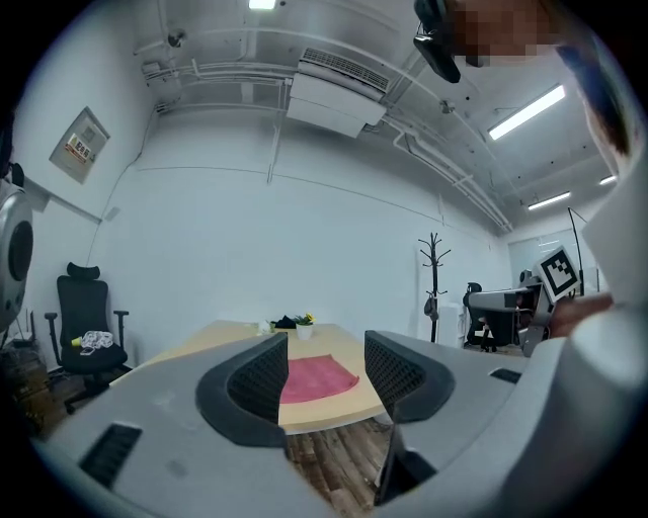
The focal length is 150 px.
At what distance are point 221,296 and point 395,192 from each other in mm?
2256

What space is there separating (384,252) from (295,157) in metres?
1.426

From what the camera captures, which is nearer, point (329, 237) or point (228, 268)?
point (228, 268)

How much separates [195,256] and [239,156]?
3.514 ft

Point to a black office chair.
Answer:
(83, 299)

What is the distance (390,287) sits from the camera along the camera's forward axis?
1578 mm

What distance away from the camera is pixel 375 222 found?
5.397 ft

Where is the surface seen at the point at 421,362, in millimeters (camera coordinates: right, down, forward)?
(39, 43, 50)

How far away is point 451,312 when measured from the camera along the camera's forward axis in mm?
1594

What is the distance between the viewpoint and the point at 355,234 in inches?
60.57

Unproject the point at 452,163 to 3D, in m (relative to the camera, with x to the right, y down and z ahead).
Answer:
(1.727, -1.323, 1.562)

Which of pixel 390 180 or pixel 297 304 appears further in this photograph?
pixel 390 180

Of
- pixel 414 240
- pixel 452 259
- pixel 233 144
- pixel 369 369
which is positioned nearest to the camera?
pixel 369 369

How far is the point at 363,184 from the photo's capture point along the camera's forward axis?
5.532 ft

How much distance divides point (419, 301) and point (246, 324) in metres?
1.877

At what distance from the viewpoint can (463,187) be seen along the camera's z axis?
6.331 feet

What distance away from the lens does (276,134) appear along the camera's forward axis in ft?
4.440

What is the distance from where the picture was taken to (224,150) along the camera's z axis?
1.217 metres
